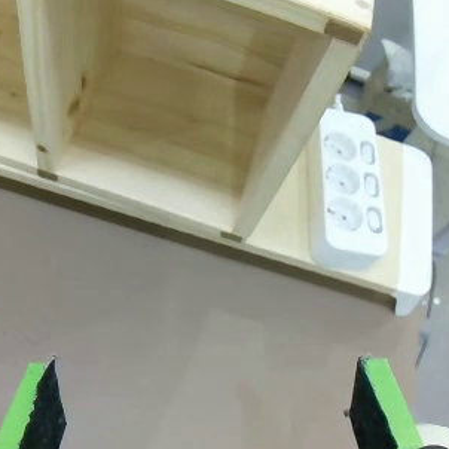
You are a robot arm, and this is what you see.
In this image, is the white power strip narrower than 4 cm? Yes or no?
No.
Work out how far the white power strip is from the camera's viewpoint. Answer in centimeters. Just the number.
52.6
